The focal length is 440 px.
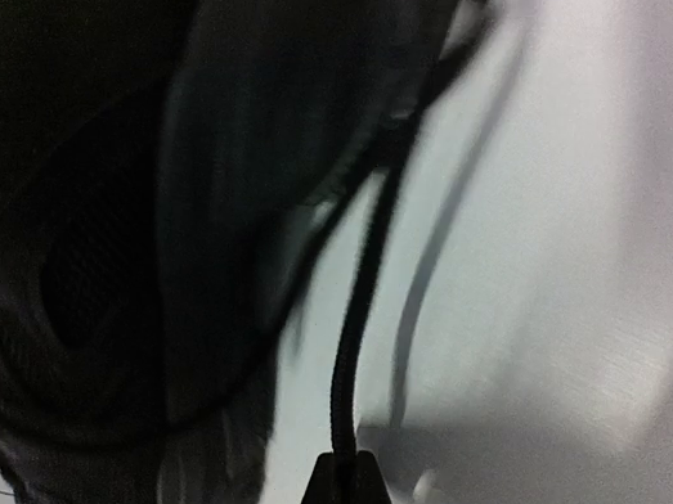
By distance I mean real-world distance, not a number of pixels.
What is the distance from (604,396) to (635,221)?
3.0 centimetres

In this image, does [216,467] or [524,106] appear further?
[216,467]

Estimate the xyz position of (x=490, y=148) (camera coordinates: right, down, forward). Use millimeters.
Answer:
(30, -20, 80)

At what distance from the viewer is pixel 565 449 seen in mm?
67

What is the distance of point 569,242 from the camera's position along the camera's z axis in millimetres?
70

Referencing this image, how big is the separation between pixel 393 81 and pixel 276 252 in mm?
53

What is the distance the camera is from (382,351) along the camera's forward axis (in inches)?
3.80

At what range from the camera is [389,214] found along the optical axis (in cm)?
9.5

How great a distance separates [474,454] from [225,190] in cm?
7.5

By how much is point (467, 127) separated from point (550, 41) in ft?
0.080

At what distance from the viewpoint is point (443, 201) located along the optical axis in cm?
8.7

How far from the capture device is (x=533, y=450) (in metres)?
0.072

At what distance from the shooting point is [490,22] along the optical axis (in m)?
0.077

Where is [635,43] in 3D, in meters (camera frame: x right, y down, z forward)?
(0.052, -0.037, 0.060)

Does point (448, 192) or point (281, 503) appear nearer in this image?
point (448, 192)

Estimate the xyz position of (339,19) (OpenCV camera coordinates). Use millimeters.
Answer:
(0, -49, 86)

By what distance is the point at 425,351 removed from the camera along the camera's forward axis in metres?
0.089

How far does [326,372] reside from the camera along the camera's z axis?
0.349ft

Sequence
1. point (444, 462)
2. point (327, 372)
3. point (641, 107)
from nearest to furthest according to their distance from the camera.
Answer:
point (641, 107) < point (444, 462) < point (327, 372)

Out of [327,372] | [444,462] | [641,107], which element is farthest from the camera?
[327,372]

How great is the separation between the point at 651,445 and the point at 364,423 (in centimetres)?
6.3

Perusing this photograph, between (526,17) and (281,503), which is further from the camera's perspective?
(281,503)

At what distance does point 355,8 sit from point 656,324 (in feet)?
0.278
